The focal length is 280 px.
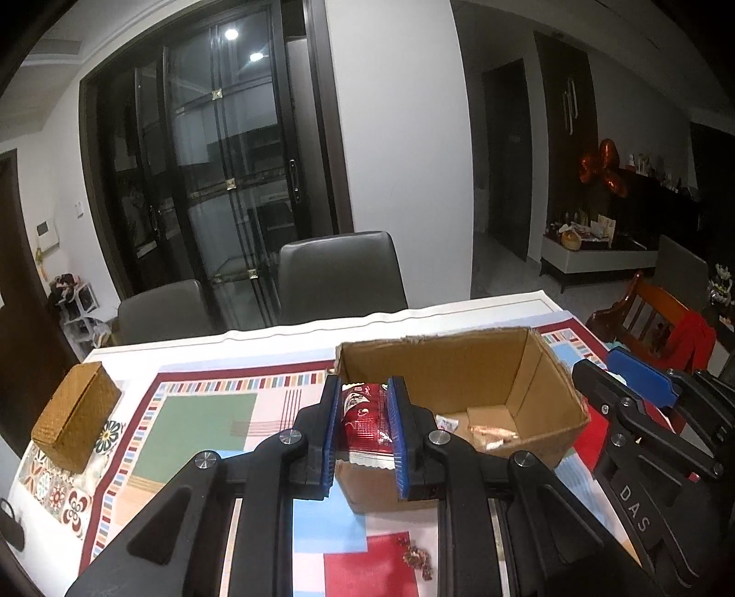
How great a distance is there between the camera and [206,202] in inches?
49.17

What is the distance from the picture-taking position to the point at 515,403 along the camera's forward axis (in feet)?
1.115

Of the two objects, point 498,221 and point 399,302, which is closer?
point 399,302

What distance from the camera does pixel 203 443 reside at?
0.369 meters

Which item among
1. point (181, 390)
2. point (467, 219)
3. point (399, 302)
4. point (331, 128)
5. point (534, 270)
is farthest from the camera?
point (534, 270)

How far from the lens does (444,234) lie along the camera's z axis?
4.328 feet

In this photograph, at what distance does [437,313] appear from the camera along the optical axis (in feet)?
2.063

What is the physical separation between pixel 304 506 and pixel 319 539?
5.0 cm

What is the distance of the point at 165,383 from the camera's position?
49.9 cm

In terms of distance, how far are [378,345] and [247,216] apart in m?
1.297

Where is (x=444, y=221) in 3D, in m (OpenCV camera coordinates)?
(0.387, -0.439, 1.282)

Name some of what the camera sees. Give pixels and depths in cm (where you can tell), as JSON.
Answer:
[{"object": "dark glass doors", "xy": [216, 184]}, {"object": "tabletop", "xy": [207, 413], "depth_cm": 42.7}]

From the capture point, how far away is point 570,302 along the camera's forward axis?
72.02 inches

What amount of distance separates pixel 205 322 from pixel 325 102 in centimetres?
101.0

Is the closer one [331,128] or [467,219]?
[331,128]

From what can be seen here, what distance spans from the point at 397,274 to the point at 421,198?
1.852 feet

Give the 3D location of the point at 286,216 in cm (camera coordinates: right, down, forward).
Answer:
(-39.3, -48.9, 134.2)

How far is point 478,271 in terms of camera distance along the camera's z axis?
244.5 centimetres
